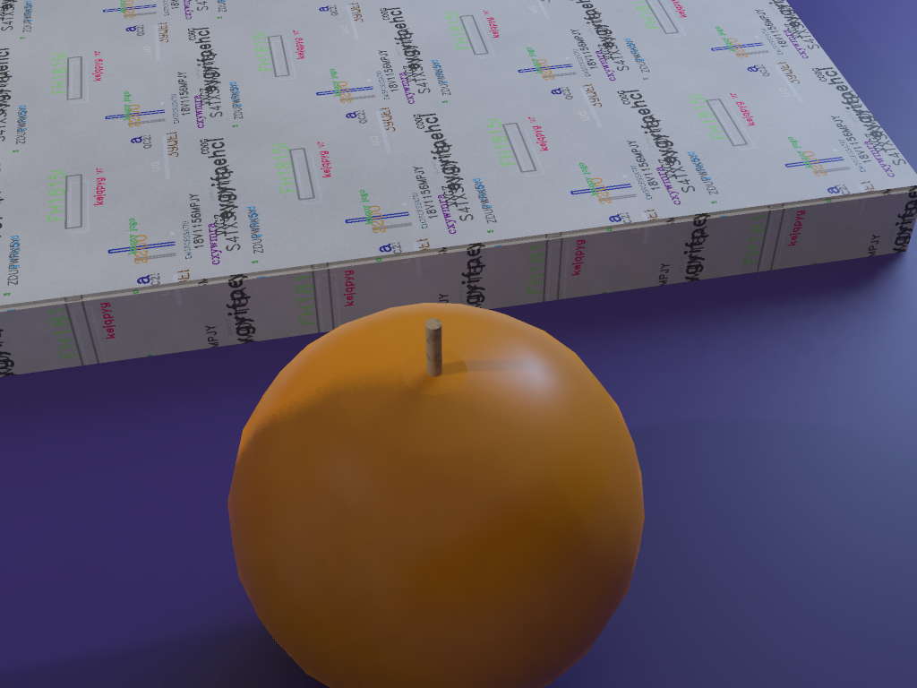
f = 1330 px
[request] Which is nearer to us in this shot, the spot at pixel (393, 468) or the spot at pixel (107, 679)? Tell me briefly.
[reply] The spot at pixel (393, 468) is the nearer one.
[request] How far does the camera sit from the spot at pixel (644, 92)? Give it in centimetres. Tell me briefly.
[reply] Somewhere near 34.5 centimetres.
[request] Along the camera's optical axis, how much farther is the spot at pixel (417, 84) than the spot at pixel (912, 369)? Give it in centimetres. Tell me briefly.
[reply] 4.8 centimetres.
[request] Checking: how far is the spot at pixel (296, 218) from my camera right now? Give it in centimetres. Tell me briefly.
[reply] The depth is 30.8 centimetres.
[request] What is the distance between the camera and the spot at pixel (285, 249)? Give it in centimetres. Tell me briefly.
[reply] Close to 30.0 centimetres.
